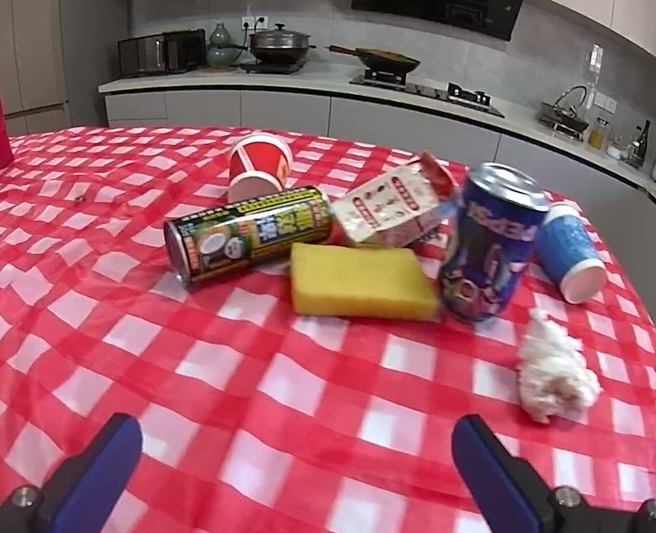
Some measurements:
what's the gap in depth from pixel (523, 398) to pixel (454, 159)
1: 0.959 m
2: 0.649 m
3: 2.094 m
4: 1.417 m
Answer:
4
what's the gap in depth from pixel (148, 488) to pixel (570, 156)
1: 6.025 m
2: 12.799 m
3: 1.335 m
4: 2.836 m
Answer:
3
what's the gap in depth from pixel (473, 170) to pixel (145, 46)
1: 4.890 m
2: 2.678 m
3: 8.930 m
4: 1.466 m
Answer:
4
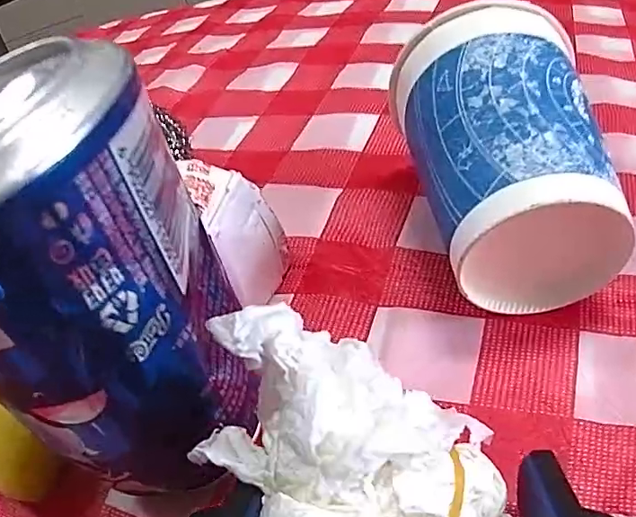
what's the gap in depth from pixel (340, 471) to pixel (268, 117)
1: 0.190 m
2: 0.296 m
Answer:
1
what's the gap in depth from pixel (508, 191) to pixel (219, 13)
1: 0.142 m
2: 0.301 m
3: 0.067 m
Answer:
2
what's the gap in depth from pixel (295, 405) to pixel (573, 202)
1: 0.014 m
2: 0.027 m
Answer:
2
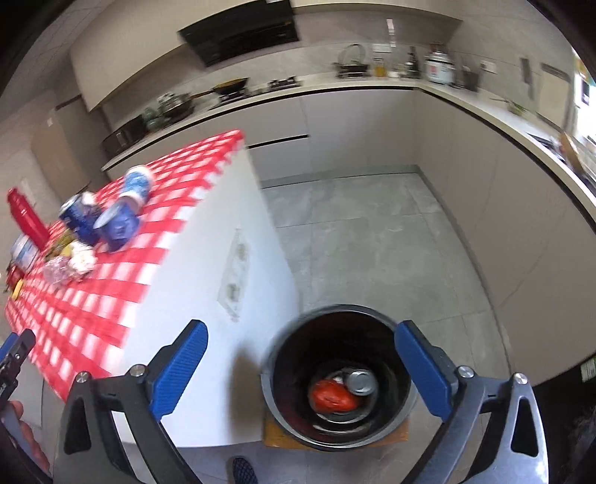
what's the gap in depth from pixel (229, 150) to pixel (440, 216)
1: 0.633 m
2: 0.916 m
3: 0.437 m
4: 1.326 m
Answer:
2
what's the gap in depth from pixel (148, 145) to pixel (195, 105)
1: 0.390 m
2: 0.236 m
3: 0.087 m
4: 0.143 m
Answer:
2
